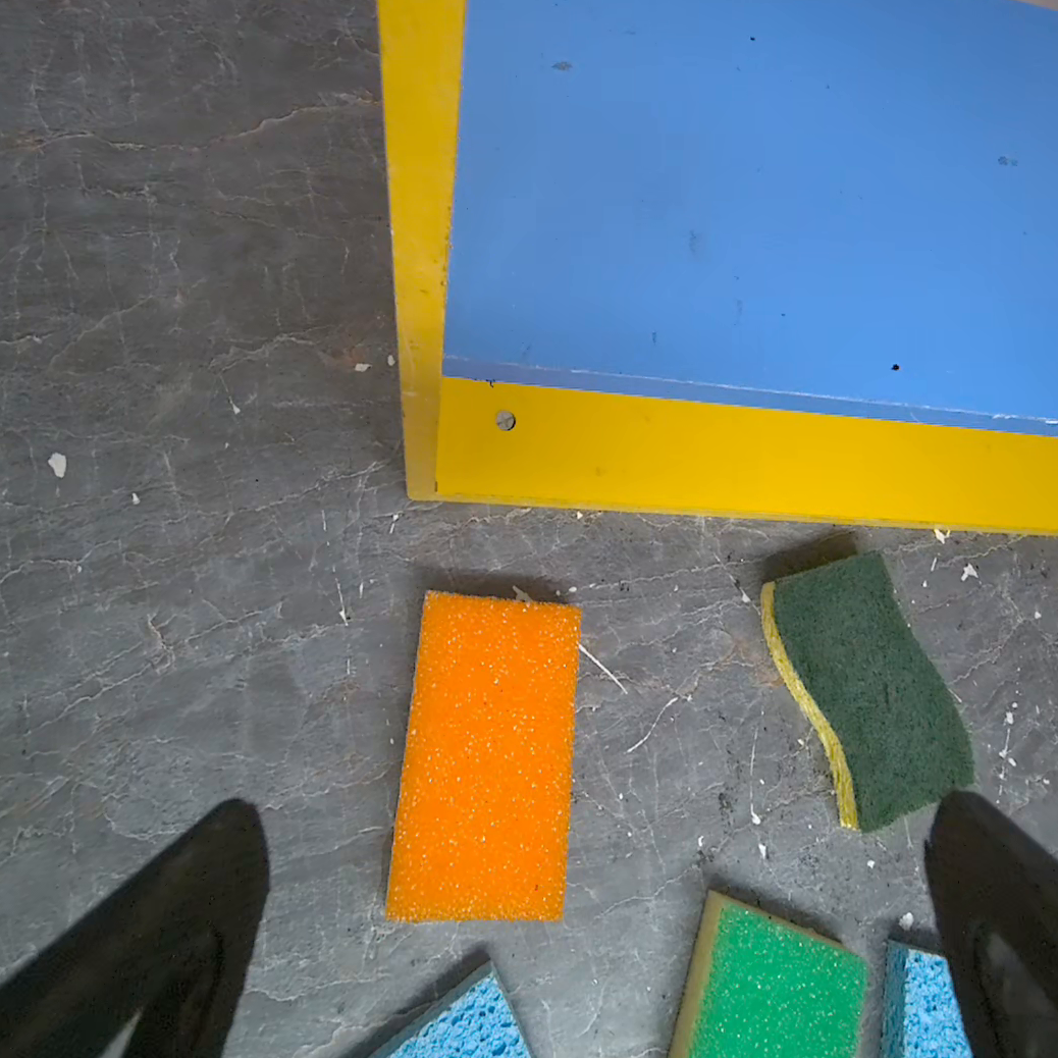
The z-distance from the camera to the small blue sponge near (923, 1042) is 28.8 cm.
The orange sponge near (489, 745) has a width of 6.8 cm.
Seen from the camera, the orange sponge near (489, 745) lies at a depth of 28.0 cm.
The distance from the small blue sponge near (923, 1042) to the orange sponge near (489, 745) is 21.8 cm.
